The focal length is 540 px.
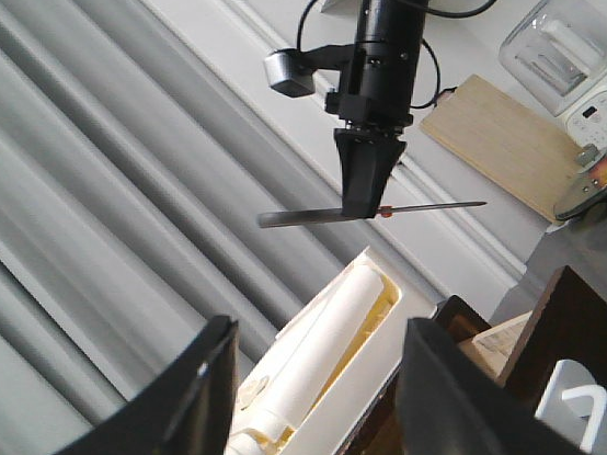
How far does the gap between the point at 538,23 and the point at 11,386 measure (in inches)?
47.12

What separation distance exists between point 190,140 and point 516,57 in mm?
759

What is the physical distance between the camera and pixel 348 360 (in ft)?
1.265

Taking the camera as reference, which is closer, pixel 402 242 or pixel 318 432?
pixel 318 432

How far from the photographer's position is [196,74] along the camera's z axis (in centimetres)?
114.6

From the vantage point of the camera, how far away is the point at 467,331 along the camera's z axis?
1.385ft

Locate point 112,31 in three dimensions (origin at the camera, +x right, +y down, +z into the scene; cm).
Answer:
(-39.8, -41.0, 112.9)

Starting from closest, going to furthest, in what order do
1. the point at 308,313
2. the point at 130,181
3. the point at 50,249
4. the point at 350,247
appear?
the point at 308,313 → the point at 50,249 → the point at 130,181 → the point at 350,247

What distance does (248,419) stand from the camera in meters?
0.367

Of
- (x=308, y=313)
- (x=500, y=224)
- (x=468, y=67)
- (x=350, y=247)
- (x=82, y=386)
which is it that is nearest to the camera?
(x=308, y=313)

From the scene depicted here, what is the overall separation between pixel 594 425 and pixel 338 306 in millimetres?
194

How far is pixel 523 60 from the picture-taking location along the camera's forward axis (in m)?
1.201

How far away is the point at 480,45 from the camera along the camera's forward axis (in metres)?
1.394

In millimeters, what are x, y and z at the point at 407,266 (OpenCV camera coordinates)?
(216, 82, 1124)

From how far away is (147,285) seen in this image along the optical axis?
878mm

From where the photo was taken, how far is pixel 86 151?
961 mm

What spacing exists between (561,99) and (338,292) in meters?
0.981

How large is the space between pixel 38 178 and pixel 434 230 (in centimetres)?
77.0

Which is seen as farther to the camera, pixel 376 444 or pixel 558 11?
pixel 558 11

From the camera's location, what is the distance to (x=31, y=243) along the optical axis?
896 millimetres

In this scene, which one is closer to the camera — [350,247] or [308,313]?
[308,313]

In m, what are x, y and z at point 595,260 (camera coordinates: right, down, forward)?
(0.463, 0.052, 0.853)

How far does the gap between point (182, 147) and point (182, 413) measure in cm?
102.3
